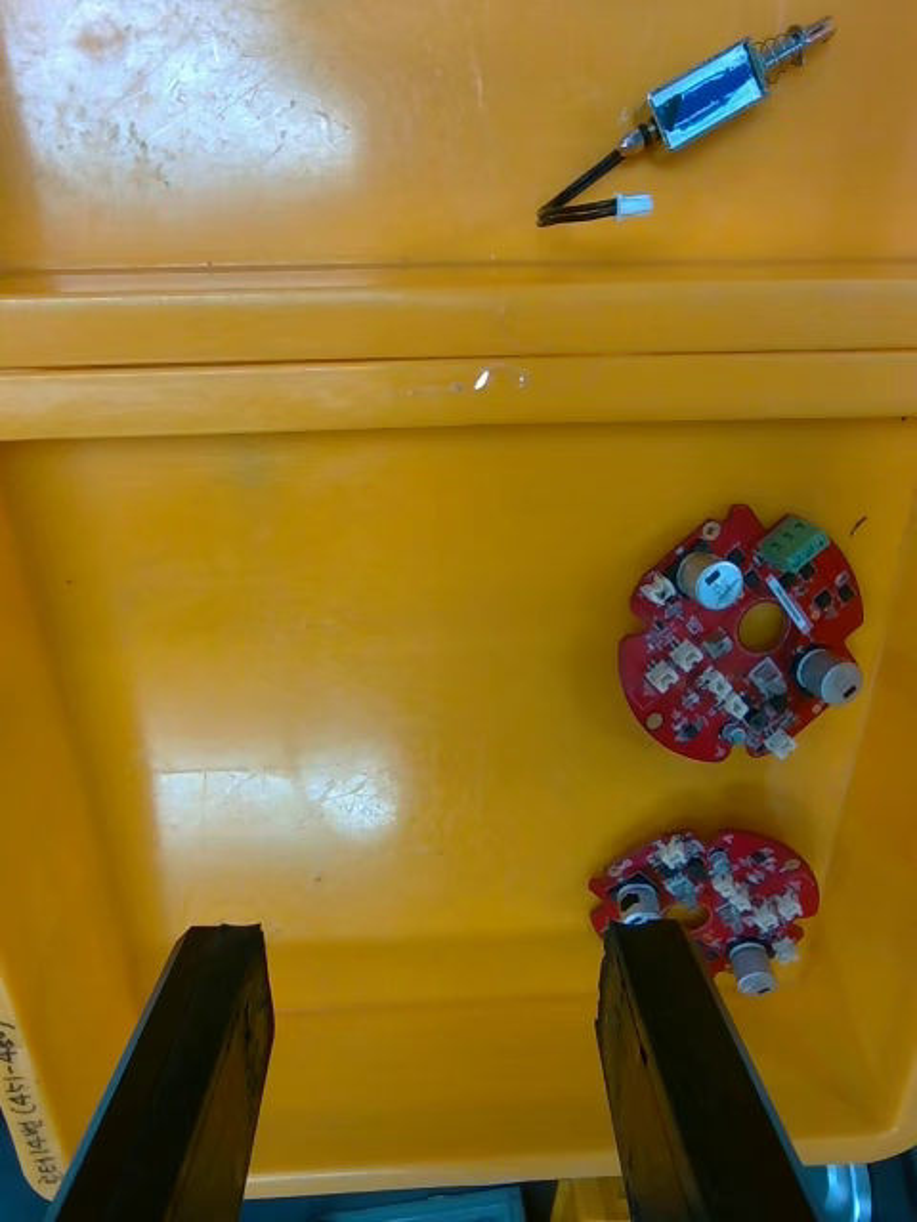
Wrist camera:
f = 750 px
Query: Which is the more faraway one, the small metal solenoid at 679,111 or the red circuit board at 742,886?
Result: the red circuit board
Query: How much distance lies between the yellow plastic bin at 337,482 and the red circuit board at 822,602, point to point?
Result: around 17.3 cm
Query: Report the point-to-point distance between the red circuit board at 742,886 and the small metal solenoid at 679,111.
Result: around 27.3 cm
